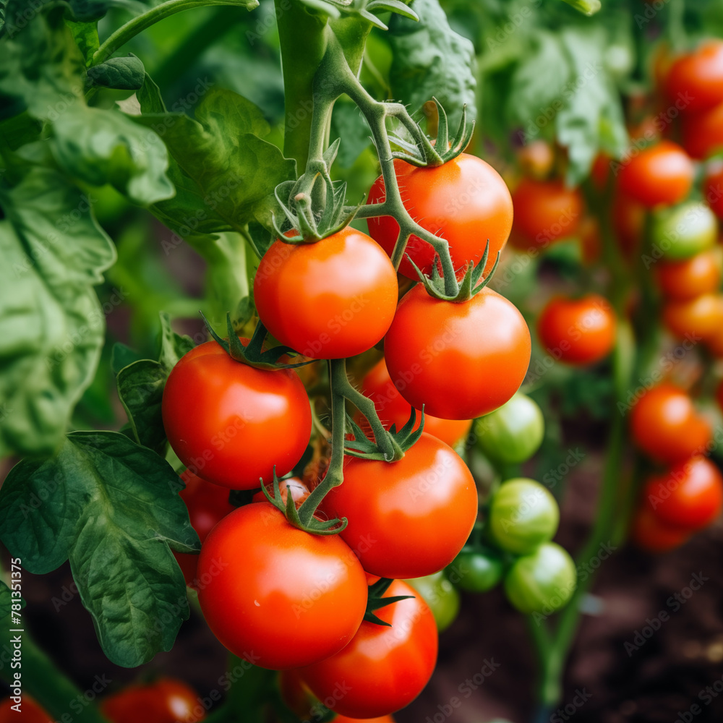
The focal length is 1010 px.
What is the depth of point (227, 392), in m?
0.329
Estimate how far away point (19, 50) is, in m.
0.307
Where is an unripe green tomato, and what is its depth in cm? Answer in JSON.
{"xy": [523, 515], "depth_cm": 45.5}
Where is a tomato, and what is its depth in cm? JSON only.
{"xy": [279, 588], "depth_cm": 32.0}
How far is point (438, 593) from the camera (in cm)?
45.8
